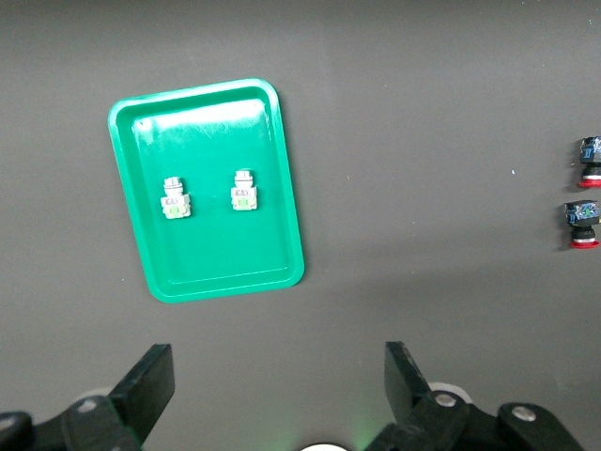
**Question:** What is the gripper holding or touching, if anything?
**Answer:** The gripper is not holding anything.

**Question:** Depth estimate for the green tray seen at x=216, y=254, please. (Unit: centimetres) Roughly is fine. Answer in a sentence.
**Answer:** Relative to the camera, the green tray seen at x=216, y=254 sits at a depth of 62 cm.

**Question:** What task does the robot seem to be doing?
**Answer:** Sorting small objects with a tray

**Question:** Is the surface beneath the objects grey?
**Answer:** Yes, it is grey

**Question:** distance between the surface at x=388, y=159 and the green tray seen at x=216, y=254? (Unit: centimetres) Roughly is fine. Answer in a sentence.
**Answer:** The surface at x=388, y=159 and the green tray seen at x=216, y=254 are 33 cm apart.

